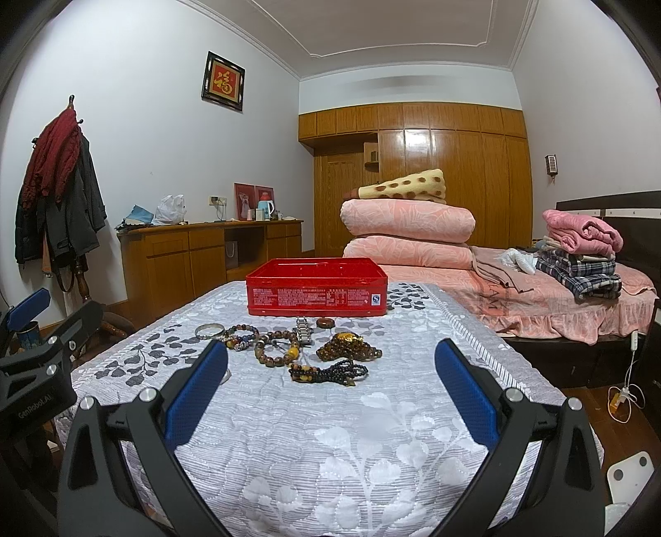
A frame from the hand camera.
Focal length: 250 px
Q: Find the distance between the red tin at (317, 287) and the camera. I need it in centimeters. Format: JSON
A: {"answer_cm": 41.9}
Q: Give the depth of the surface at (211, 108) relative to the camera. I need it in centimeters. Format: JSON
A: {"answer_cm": 209.8}
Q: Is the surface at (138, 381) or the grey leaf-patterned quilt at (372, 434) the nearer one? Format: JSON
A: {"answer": "grey leaf-patterned quilt at (372, 434)"}
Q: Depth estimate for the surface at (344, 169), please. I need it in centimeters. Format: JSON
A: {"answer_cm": 409.3}
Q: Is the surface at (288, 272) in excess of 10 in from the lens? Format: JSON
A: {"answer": true}
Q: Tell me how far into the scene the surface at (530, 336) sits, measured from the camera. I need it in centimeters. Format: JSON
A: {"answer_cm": 73.7}
